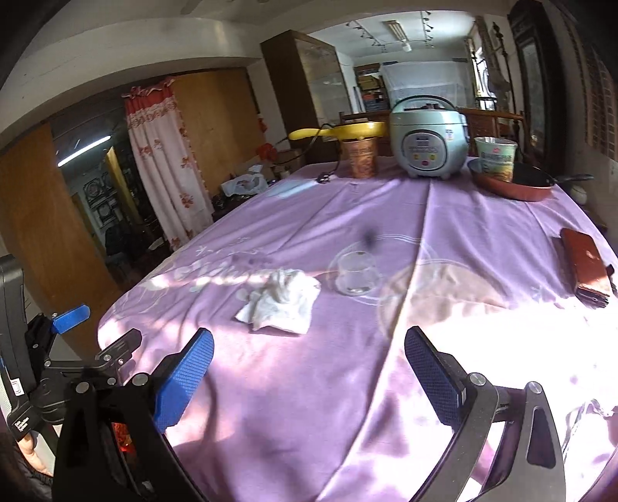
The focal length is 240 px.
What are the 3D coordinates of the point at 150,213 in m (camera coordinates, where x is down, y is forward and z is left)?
(-0.798, 3.137, 2.556)

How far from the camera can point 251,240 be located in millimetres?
451

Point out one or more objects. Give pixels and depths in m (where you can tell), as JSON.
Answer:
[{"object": "rice cooker", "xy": [427, 139], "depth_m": 0.447}, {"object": "red pan", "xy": [514, 184]}, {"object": "brown wallet", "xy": [583, 263]}]

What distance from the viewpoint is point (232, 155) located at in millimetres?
2105

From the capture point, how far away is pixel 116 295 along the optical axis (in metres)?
1.30

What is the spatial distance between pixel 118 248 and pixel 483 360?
4363mm

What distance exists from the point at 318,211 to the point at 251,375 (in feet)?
1.20

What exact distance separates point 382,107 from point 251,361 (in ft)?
17.93

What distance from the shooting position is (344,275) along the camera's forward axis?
263mm

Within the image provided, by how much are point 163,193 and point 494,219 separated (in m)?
1.98

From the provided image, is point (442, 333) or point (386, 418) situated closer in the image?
point (386, 418)

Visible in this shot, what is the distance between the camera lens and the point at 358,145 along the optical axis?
0.58 m

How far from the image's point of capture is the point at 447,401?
6.3 cm

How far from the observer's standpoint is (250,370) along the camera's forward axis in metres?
0.21

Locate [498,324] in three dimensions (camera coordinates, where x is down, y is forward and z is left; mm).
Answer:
(59, 170, -179)

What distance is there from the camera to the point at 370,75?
12.528 ft

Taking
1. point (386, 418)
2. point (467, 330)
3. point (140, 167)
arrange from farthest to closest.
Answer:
1. point (140, 167)
2. point (467, 330)
3. point (386, 418)

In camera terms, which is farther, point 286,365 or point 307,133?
point 307,133
